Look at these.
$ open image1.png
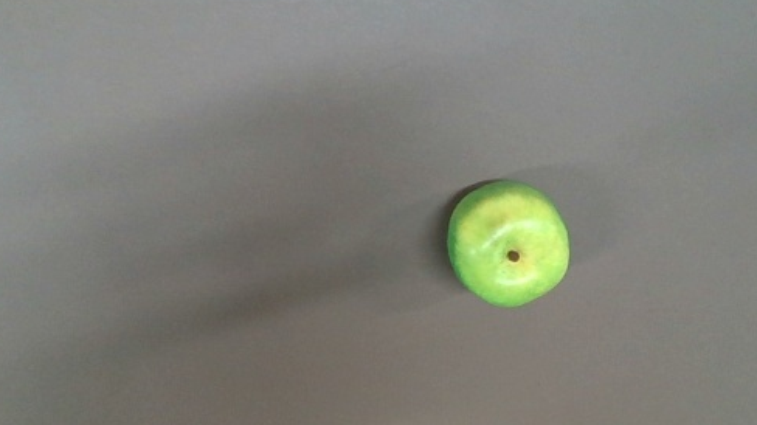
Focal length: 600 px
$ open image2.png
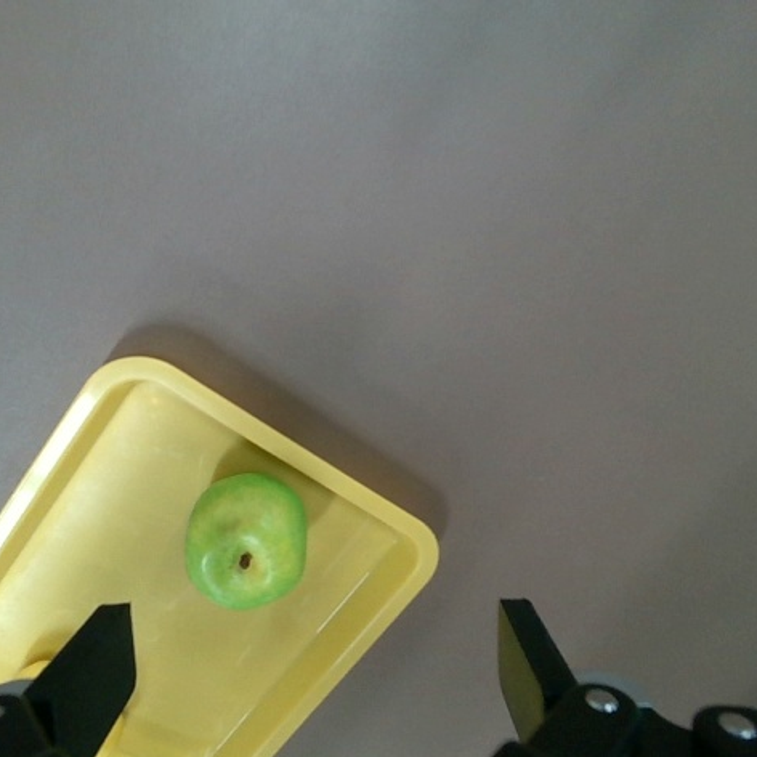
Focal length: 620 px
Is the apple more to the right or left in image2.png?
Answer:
left
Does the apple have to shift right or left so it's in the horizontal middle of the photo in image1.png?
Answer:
left
